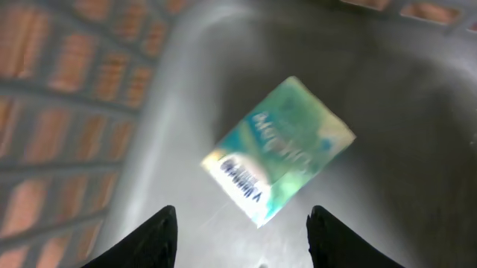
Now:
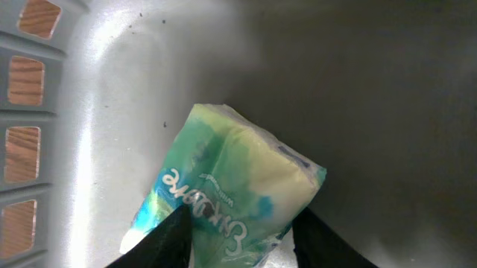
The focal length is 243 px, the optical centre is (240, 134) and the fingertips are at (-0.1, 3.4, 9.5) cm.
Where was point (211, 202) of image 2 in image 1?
[283, 140]
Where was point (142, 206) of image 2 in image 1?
[230, 134]
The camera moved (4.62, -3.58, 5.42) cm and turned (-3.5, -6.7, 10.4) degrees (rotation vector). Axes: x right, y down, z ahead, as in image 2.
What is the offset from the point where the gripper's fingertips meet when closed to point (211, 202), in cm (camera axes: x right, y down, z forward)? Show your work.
Same point in image 1: (283, 140)
Lens distortion: small
Corrected for the turn = (283, 140) rotated by (3.5, 6.7, -10.4) degrees = (312, 114)
Shift in x = 312 - 211 = 101 px
Pixels from centre = 312 - 240 = 72 px
Depth = (focal length * move right - pixels from centre * move ahead) / shift = (243 * 4.62 - 72 * 5.42) / 101 = (1122.66 - 390.24) / 101 = 732.42 / 101 = 7.3 cm
Right of the camera = (x - centre x) * depth / focal length = (211 - 240) * 7.3 / 243 = -0.9 cm
Down from the camera = (y - centre y) * depth / focal length = (202 - 134) * 7.3 / 243 = 2.0 cm
From the fingertips = (right, down, depth) - fingertips = (-0.9, 2.0, 7.3) - (-0.1, 3.4, 9.5) = (-0.8, -1.4, -2.2) cm
Would closing now pinch that exact spot? no
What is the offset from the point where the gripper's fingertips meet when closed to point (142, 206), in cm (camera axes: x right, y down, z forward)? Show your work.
Same point in image 1: (230, 134)
Lens distortion: small
Corrected for the turn = (230, 134) rotated by (3.5, 6.7, -10.4) degrees = (257, 118)
Shift in x = 257 - 142 = 115 px
Pixels from centre = 257 - 240 = 17 px
Depth = (focal length * move right - pixels from centre * move ahead) / shift = (243 * 4.62 - 17 * 5.42) / 115 = (1122.66 - 92.14) / 115 = 1030.52 / 115 = 9.0 cm
Right of the camera = (x - centre x) * depth / focal length = (142 - 240) * 9.0 / 243 = -3.6 cm
Down from the camera = (y - centre y) * depth / focal length = (206 - 134) * 9.0 / 243 = 2.7 cm
From the fingertips = (right, down, depth) - fingertips = (-3.6, 2.7, 9.0) - (-0.1, 3.4, 9.5) = (-3.5, -0.7, -0.5) cm
Would closing now pinch that exact spot? maybe
